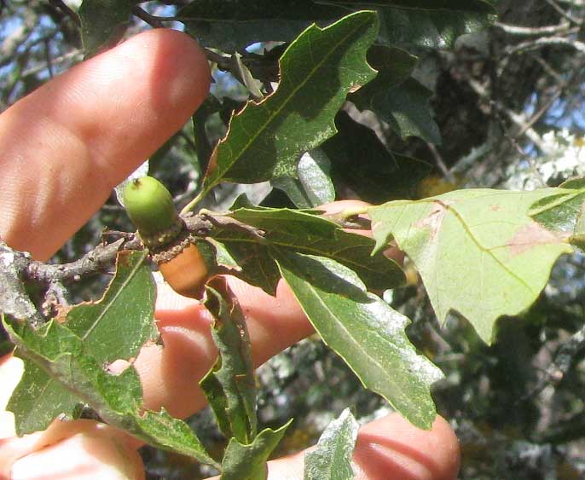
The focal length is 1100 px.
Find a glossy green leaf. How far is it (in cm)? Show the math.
Location: (101, 386)
Edge pixels: (4, 323), (214, 463)
Span in the image = √((214 - 4)² + (463 - 323)²) = 252 px
Actual span ≈ 5.0 cm
Depth = focal length × actual span / span in the image = 1100 × 5.0 / 252 = 21.8 cm
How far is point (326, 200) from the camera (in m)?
0.292
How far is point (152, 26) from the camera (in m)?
0.305
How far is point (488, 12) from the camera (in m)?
0.288
